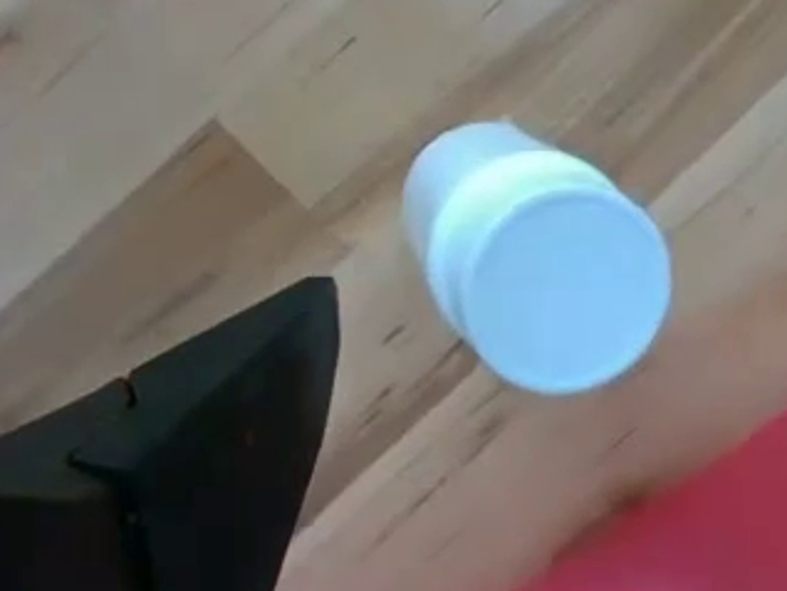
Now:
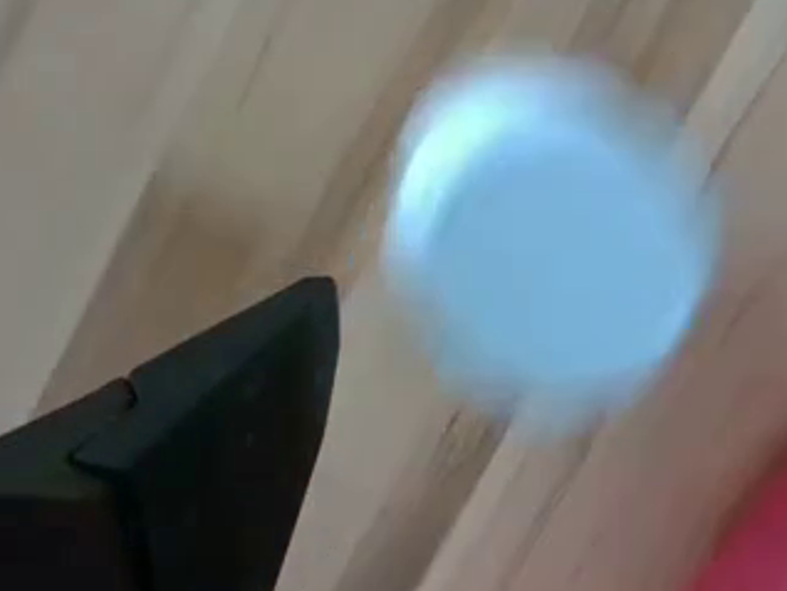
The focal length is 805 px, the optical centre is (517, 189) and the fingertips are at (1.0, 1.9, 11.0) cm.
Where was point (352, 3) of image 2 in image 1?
[418, 44]
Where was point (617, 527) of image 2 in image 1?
[482, 522]
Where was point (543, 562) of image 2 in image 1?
[414, 535]
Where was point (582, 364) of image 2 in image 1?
[542, 372]
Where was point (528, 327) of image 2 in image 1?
[532, 329]
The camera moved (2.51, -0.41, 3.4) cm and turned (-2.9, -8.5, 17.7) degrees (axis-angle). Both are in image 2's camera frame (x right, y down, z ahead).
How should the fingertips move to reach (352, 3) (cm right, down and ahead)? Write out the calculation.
In image 1: (418, 44)
Lens distortion: small
Corrected for the turn = (418, 44) rotated by (2.9, 8.5, -17.7) degrees = (490, 23)
Shift in x = 490 - 352 = 138 px
Pixels from centre = 490 - 517 = -27 px
Depth = (focal length · move right - pixels from centre · move ahead) / shift = (805 · 2.51 - (-27) · 3.4) / 138 = (2020.55 - (-91.8)) / 138 = 2112.35 / 138 = 15.3 cm
Right of the camera = (x - centre x) · depth / focal length = (352 - 517) · 15.3 / 805 = -3.1 cm
Down from the camera = (y - centre y) · depth / focal length = (3 - 189) · 15.3 / 805 = -3.5 cm
Offset = (right, down, depth) - fingertips = (-3.1, -3.5, 15.3) - (1.0, 1.9, 11.0) = (-4.1, -5.4, 4.3) cm
Between the fingers? no
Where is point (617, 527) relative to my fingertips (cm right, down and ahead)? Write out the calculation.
In image 1: (482, 522)
Lens distortion: small
Corrected for the turn = (482, 522) rotated by (2.9, 8.5, -17.7) degrees = (696, 457)
Shift in x = 696 - 617 = 79 px
Pixels from centre = 696 - 517 = 179 px
Depth = (focal length · move right - pixels from centre · move ahead) / shift = (805 · 2.51 - 179 · 3.4) / 79 = (2020.55 - 608.6) / 79 = 1411.95 / 79 = 17.9 cm
Right of the camera = (x - centre x) · depth / focal length = (617 - 517) · 17.9 / 805 = 2.2 cm
Down from the camera = (y - centre y) · depth / focal length = (527 - 189) · 17.9 / 805 = 7.5 cm
Offset = (right, down, depth) - fingertips = (2.2, 7.5, 17.9) - (1.0, 1.9, 11.0) = (1.2, 5.6, 6.9) cm
Between the fingers? no
